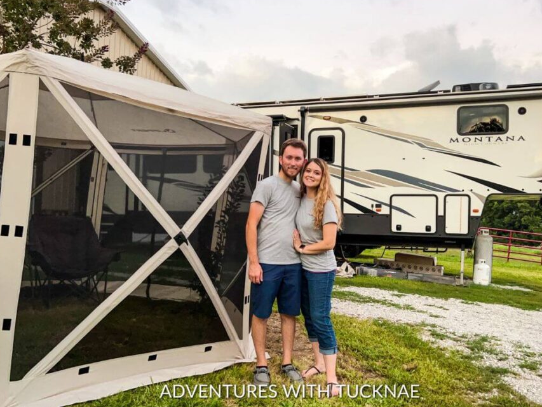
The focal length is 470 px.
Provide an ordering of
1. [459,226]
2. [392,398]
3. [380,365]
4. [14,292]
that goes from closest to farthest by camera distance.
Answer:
[14,292], [392,398], [380,365], [459,226]

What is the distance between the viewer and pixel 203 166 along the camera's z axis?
347 centimetres

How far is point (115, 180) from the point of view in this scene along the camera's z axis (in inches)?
122

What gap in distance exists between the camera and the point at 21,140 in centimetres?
275

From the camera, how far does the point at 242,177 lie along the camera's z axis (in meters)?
3.77

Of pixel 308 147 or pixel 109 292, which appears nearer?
pixel 109 292

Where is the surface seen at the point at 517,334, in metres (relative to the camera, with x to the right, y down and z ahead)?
(2.76, 1.47, 5.15)

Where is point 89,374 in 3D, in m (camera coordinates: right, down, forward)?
(-1.15, 1.09, 3.04)

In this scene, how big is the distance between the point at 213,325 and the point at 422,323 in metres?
2.85

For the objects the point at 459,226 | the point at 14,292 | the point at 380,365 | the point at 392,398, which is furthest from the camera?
the point at 459,226

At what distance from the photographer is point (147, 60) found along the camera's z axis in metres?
11.2

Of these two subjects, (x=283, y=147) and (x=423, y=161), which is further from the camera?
(x=423, y=161)

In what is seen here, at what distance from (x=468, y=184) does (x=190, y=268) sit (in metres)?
5.60

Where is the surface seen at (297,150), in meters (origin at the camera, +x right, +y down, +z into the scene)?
(0.18, -0.37, 3.25)

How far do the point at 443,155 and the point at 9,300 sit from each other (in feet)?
21.9

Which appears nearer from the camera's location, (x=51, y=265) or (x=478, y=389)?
(x=51, y=265)

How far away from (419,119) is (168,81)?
708 cm

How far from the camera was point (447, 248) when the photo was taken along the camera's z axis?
26.7 ft

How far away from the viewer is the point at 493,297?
7199 mm

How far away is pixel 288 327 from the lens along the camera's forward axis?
3.40 m

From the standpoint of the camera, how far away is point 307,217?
3218 millimetres

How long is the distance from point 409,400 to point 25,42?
178 inches

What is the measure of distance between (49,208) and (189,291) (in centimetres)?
112
